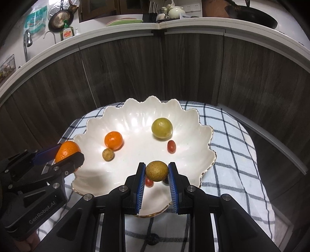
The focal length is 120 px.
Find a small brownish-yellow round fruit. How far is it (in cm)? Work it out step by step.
Location: (156, 170)
Edge pixels: (155, 181), (157, 160)
Span in the image = √((157 − 155)² + (181 − 160)²) = 21 px
Actual span ≈ 2.0 cm
Distance = focal length × actual span ÷ span in the image = 120 × 2.0 ÷ 21 = 11.4 cm
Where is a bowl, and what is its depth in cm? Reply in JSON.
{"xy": [205, 131], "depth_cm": 21.7}
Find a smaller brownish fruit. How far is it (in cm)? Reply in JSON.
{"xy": [108, 154], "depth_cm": 23.9}
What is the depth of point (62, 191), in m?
0.065
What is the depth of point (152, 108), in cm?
30.9
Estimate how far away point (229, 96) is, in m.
0.421
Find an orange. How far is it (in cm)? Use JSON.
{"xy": [66, 151], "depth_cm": 12.0}
